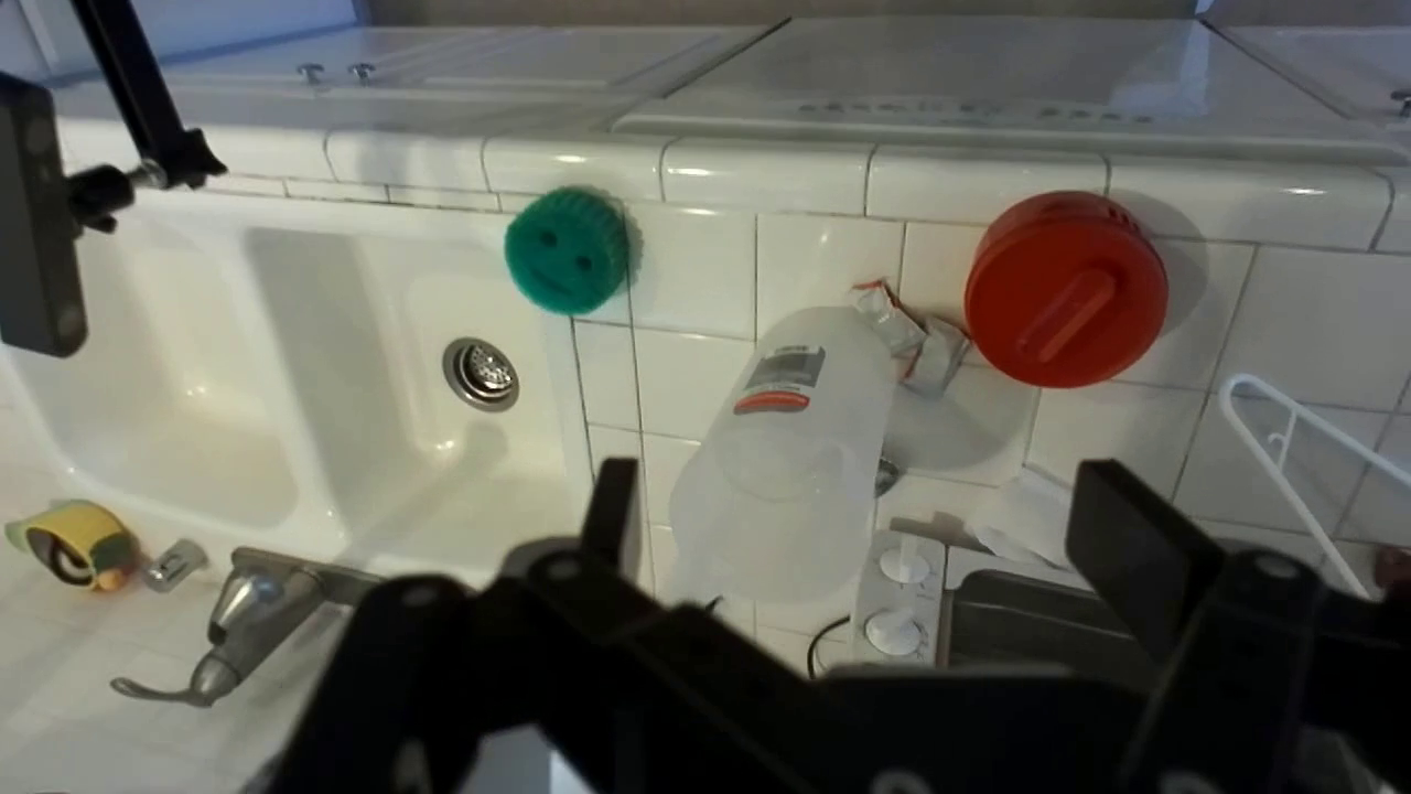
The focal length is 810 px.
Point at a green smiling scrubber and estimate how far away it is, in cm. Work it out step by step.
Position in the image: (566, 238)
Endpoints: (523, 293), (614, 210)
Size in the image = √((614 − 523)² + (293 − 210)²) = 123 px
Real size ≈ 10.3 cm
Distance = focal length × real size / size in the image = 810 × 10.3 / 123 = 67.8 cm
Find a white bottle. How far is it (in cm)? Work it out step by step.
Position in the image: (772, 497)
Endpoints: (757, 599), (804, 310)
Size in the image = √((804 − 757)² + (599 − 310)²) = 293 px
Real size ≈ 22.4 cm
Distance = focal length × real size / size in the image = 810 × 22.4 / 293 = 61.9 cm
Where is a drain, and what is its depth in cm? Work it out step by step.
Position in the image: (477, 367)
Endpoints: (450, 344), (511, 405)
Size in the image = √((511 − 450)² + (405 − 344)²) = 86 px
Real size ≈ 11.2 cm
Distance = focal length × real size / size in the image = 810 × 11.2 / 86 = 105.5 cm
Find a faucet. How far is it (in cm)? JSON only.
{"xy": [281, 586], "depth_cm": 81.2}
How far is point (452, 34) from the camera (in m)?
1.345
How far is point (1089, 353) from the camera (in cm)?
52.1
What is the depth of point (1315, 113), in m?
0.623
